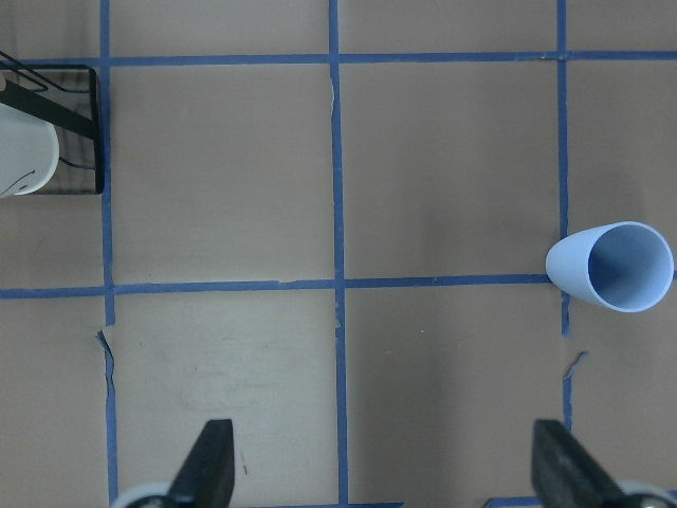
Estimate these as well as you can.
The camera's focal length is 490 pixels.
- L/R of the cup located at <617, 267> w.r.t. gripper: right
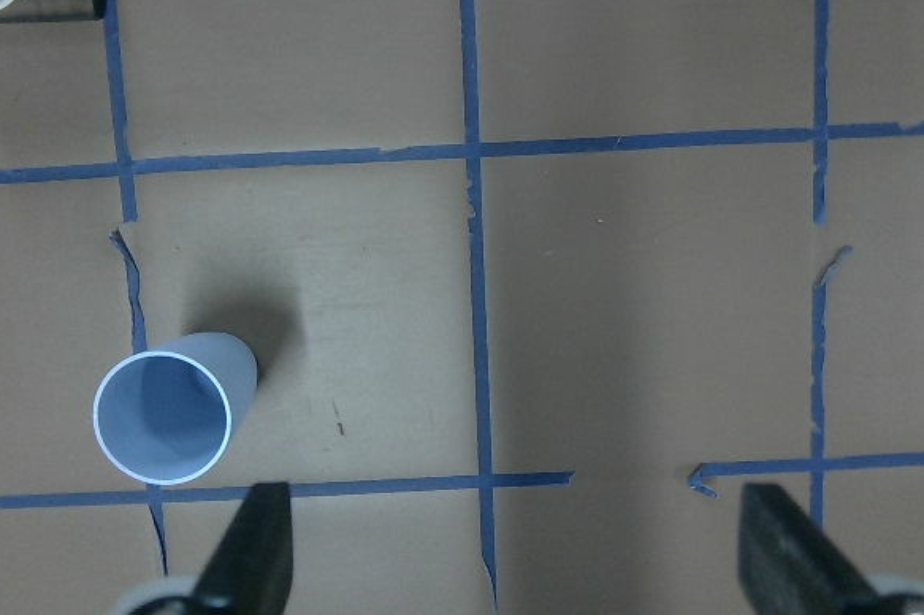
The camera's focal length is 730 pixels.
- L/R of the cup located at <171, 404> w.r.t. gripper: left
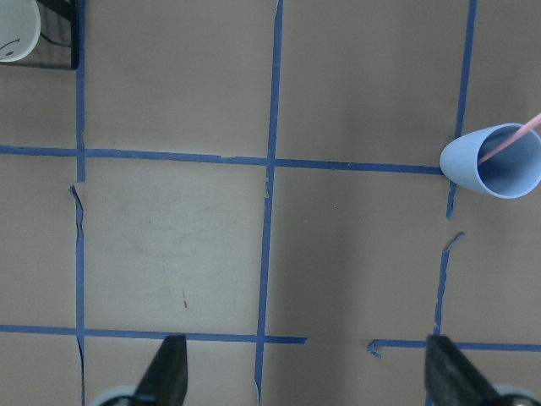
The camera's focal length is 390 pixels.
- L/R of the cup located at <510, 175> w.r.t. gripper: right
